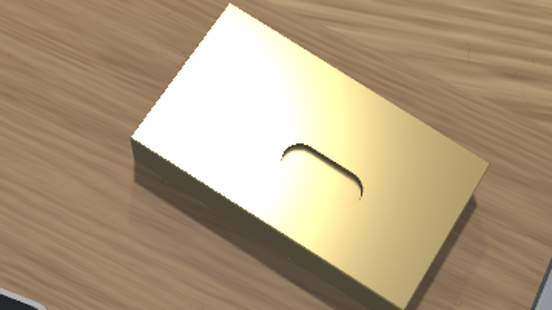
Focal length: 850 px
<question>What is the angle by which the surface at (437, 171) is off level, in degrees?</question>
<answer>0</answer>
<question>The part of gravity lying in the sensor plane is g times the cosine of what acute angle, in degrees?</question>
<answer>70</answer>
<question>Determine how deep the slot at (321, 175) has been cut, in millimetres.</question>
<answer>4</answer>
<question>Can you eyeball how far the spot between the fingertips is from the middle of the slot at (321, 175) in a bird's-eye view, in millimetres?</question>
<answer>100</answer>
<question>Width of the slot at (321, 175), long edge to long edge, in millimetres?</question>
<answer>14</answer>
